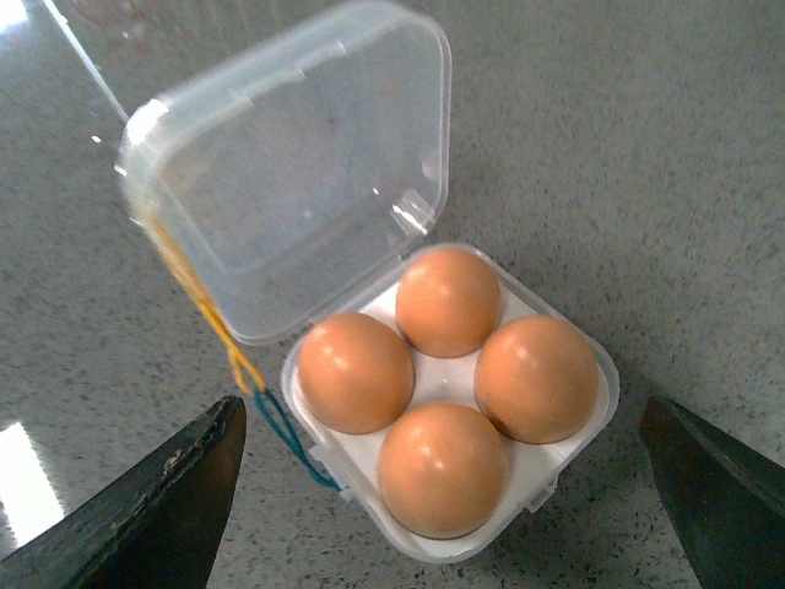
Which way must the topmost egg move to reach the box at (243, 140), left or right? Answer in JSON.
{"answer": "left"}
In this photo, would you say the topmost egg is down or up from the box at (243, 140)? Answer in JSON.
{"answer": "down"}
